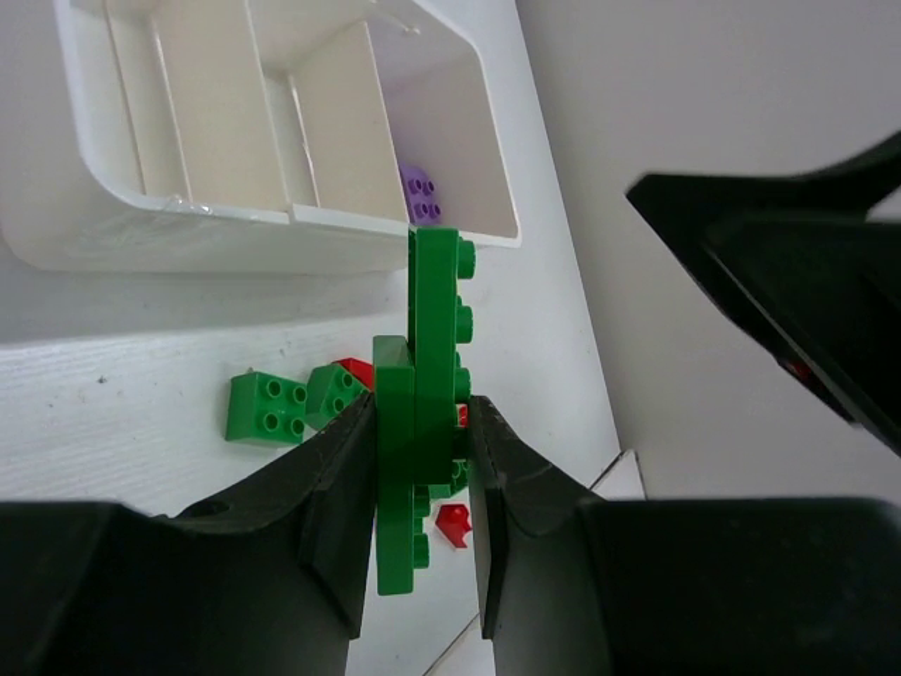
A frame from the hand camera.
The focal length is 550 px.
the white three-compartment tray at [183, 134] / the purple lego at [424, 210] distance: 6 inches.
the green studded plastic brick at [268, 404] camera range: 10 inches.
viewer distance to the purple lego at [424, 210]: 14 inches.
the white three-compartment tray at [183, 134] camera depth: 10 inches.
